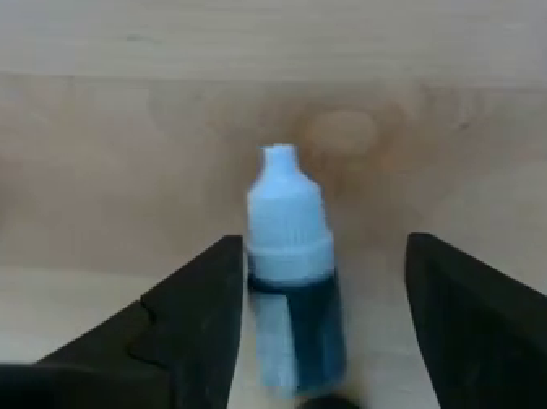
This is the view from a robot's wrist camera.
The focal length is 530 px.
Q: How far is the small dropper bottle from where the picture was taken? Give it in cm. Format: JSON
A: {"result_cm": 9}
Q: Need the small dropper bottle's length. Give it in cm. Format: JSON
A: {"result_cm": 5}
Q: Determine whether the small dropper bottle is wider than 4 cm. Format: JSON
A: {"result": false}
